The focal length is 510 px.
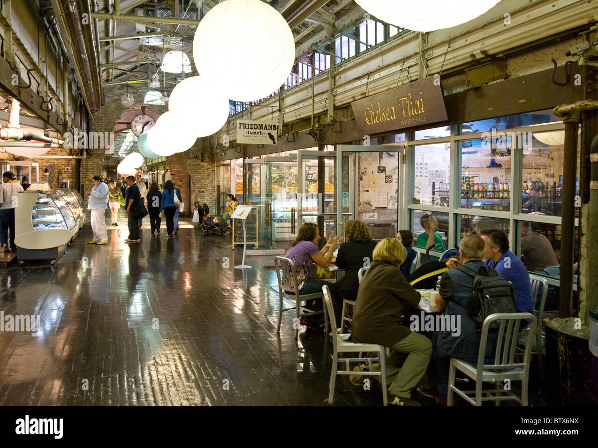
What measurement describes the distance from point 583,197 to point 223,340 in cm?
352

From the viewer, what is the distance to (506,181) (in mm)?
5807

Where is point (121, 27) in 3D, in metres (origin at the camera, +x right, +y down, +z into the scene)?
(-4.33, -4.80, 12.51)

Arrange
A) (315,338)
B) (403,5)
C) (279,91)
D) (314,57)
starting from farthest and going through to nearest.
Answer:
(279,91), (314,57), (315,338), (403,5)

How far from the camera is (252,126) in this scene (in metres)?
10.1

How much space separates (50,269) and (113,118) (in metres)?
12.7

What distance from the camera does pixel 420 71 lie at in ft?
22.4

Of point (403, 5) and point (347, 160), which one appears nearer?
point (403, 5)

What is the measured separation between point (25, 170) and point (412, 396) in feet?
58.8

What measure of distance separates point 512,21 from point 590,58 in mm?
1284

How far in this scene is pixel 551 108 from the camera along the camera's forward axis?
189 inches

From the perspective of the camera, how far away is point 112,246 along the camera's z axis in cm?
1235

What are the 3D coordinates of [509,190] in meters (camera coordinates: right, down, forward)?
(2.35, -0.38, 5.75)

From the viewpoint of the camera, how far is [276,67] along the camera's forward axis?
3771 mm

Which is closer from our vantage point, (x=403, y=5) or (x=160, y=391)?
(x=403, y=5)

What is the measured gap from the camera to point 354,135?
28.2ft

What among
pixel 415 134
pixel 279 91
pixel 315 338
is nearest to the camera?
pixel 315 338

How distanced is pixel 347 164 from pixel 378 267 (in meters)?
4.08

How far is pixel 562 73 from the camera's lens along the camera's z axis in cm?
455

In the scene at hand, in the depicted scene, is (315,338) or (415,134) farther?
(415,134)

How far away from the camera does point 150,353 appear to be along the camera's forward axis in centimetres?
483

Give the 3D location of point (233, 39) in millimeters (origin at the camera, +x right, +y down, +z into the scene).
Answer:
(-449, -1265, 3512)
